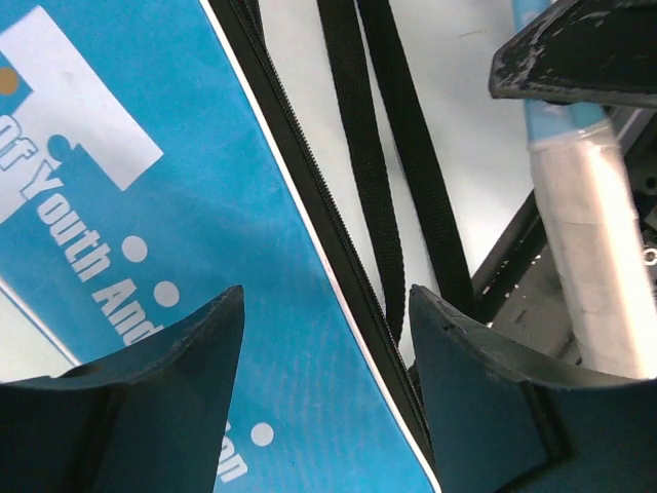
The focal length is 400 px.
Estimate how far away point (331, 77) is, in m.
0.21
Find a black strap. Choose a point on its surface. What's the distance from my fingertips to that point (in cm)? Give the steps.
Where the fingertips would meet: at (325, 293), depth ≈ 14.9 cm
Black strap: at (352, 46), depth ≈ 20.7 cm
Ahead = object depth - fingertip depth = 20.7 - 14.9 = 5.8 cm
Right of the fingertips ≈ 1.3 cm
Down from the fingertips ≈ -12.2 cm
Total distance = √(ahead² + right² + down²) = √(5.8² + 1.3² + (-12.2)²) = 13.6 cm
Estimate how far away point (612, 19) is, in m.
0.10
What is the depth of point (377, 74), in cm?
21.1
